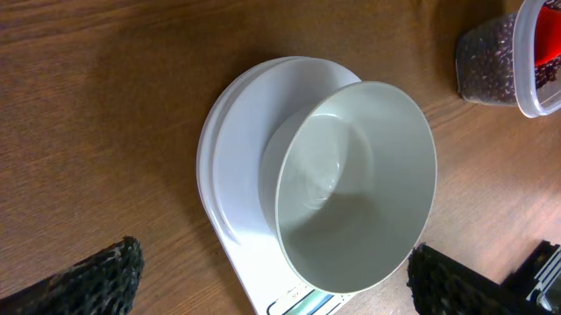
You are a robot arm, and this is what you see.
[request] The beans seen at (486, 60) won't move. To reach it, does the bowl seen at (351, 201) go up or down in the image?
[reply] up
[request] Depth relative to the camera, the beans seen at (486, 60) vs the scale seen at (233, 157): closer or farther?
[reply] farther
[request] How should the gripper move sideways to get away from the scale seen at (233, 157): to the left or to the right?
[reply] right
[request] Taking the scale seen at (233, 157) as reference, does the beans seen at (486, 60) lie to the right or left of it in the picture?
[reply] right
